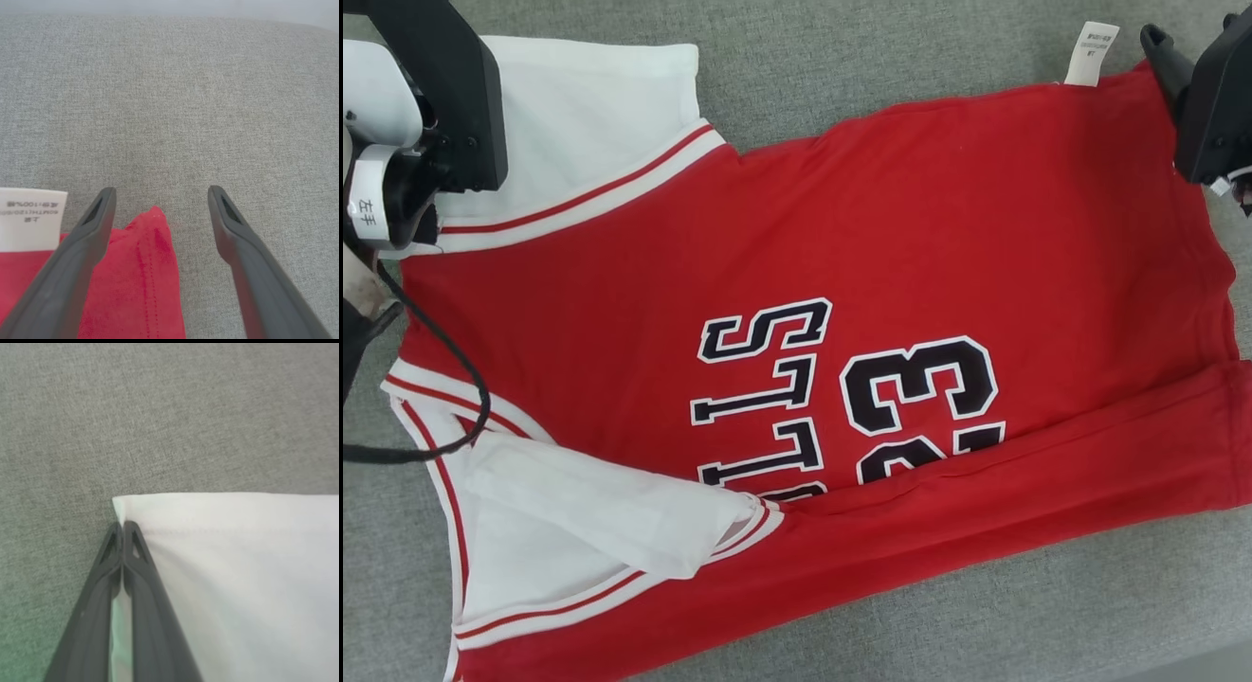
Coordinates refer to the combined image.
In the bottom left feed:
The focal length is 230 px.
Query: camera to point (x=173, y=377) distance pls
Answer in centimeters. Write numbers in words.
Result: twelve centimetres
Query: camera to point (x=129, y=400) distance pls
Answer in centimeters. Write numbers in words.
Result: eleven centimetres
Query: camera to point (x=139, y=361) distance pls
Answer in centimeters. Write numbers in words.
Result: twelve centimetres
